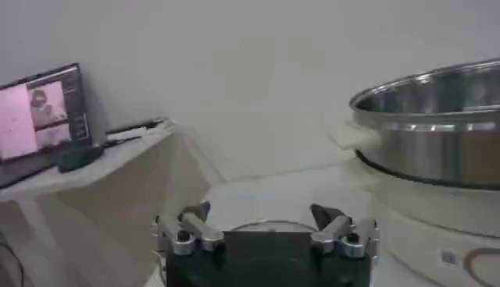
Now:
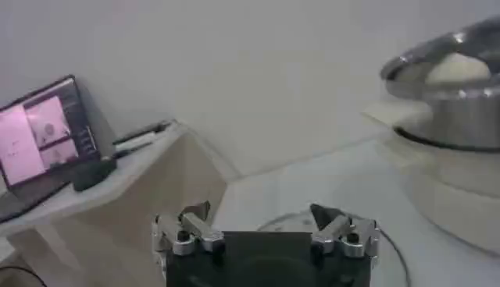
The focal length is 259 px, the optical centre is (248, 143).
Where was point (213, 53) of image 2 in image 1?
[212, 61]
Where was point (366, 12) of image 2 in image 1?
[357, 42]
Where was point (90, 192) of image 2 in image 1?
[73, 173]
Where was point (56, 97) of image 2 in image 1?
[59, 82]
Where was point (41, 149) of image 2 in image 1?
[37, 129]
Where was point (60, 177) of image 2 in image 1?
[50, 157]
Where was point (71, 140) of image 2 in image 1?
[66, 124]
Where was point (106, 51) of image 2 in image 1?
[113, 46]
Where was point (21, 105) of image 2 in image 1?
[25, 85]
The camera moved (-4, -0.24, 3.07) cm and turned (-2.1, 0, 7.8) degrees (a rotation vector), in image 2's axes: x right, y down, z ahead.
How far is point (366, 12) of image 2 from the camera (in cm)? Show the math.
In image 1: (357, 42)
Lens distortion: small
Without the rotation = (357, 42) rotated by (2.1, 0, -7.8) degrees = (343, 17)
Parallax in x = 343 − 366 = -23 px
Pixels from centre = 343 − 248 = 95 px
Depth = (focal length × move right − pixels from centre × move ahead) ÷ parallax = (259 × (-4) − 95 × 3.07) ÷ (-23) = (-1036 − 291.65) ÷ (-23) = -1327.65 ÷ (-23) = 57.7 cm
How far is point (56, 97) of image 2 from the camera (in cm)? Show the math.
In image 1: (59, 82)
Lens distortion: small
Without the rotation = (59, 82) rotated by (2.1, 0, -7.8) degrees = (50, 98)
Parallax in x = 50 − 56 = -6 px, too small to triangulate
Depth by eye ≈ 73.2 cm
